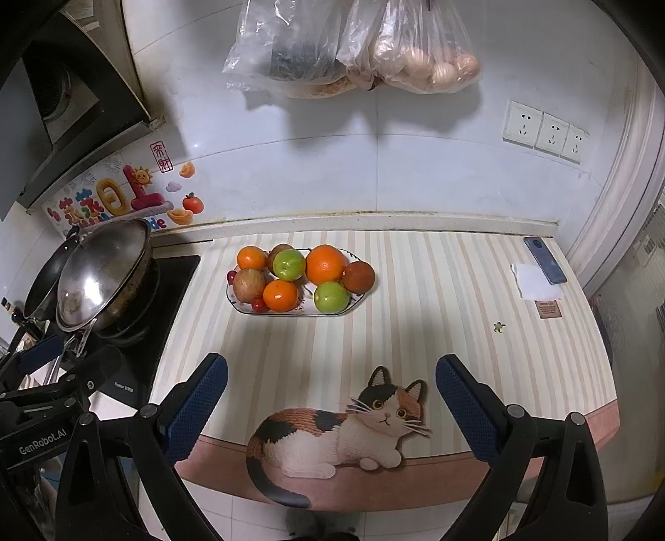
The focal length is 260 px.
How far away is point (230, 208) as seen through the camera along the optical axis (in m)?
0.568

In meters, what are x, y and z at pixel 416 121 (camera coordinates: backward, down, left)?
(-0.383, -0.294, -0.156)

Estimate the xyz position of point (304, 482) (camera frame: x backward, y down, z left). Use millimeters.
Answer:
(-286, 286, 38)

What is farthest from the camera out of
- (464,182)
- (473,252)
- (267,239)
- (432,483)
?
(267,239)

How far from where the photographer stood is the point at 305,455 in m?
0.312

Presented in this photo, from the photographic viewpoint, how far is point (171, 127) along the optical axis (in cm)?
38.5

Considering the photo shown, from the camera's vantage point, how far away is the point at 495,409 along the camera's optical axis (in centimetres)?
6.9

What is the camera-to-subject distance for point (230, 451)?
317 millimetres

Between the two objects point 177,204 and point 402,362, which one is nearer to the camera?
point 402,362

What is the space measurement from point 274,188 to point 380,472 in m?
0.564

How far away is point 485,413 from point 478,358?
37.4 centimetres

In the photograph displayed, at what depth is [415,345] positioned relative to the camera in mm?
408

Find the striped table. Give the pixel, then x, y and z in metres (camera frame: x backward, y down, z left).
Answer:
[436, 291], at (-0.469, 0.017, -0.205)

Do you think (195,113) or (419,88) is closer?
(419,88)

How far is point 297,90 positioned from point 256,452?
0.563 meters

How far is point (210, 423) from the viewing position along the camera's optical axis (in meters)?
0.347

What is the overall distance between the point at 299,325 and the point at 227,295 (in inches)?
6.19

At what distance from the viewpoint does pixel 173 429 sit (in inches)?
2.53
